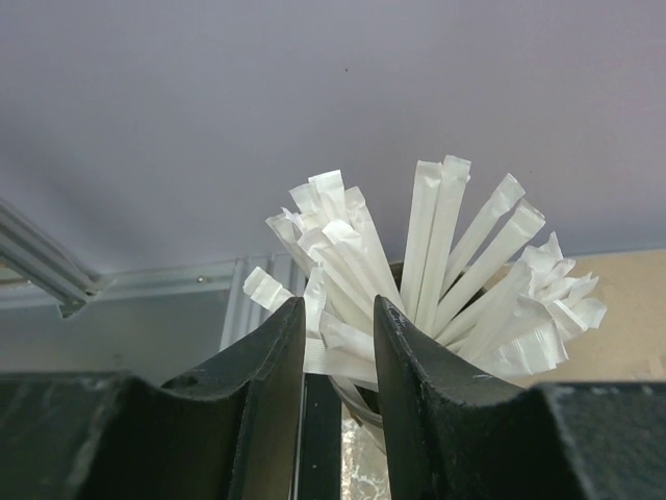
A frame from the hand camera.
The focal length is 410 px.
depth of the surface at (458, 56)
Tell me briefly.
Roughly 28.3 cm from the viewpoint.
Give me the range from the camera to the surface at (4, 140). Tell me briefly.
I'd say 35.6 cm.
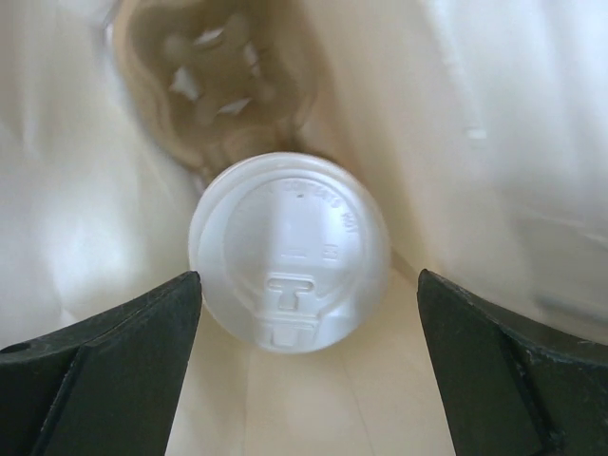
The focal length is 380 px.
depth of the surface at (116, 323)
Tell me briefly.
Roughly 9.0 cm from the viewpoint.
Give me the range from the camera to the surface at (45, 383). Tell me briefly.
I'd say 6.3 cm.
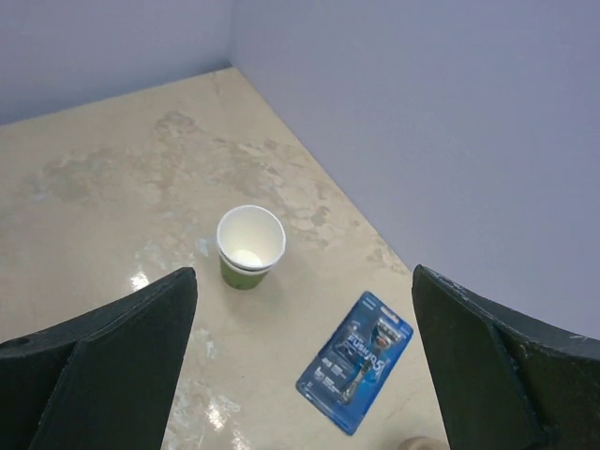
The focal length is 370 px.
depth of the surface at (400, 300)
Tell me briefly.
Roughly 62.8 cm from the viewpoint.
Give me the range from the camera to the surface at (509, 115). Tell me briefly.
I'd say 42.2 cm.
